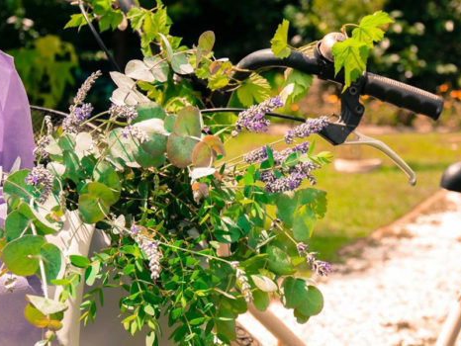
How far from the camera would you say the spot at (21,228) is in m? 1.1 m or so.
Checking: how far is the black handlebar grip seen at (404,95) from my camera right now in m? Approximately 1.4 m.
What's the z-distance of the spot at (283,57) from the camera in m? 1.3 m, roughly.
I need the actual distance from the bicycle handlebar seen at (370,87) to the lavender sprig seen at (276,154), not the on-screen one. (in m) It comes to 0.2 m.
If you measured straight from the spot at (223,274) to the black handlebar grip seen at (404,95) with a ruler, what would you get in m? About 0.4 m apart.
